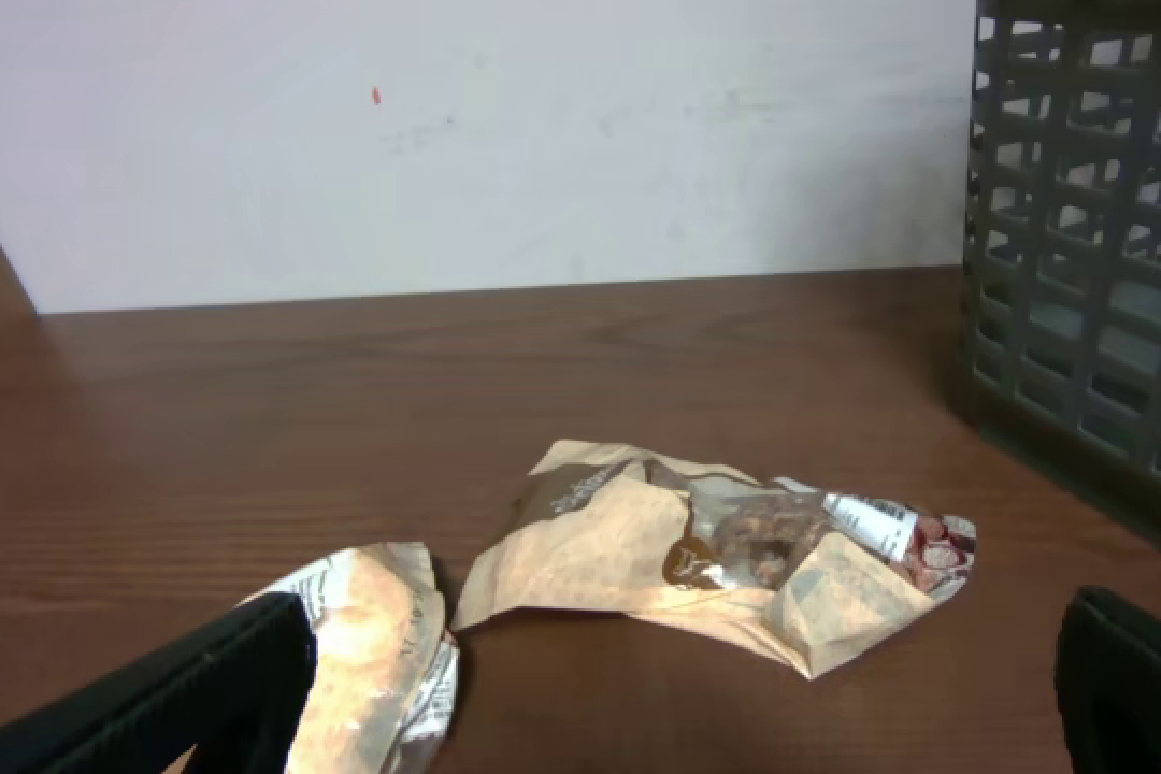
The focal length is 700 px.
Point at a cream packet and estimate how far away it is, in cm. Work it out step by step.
Pixel: (787, 568)
Endpoints: (510, 533), (953, 593)
Span in the image = √((953 − 510)² + (593 − 533)²) = 447 px
Real span ≈ 18.5 cm
Distance from the camera = focal length × real span / span in the image = 700 × 18.5 / 447 = 29.0 cm
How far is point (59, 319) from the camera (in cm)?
62.4
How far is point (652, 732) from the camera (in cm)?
26.0
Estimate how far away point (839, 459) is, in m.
0.393
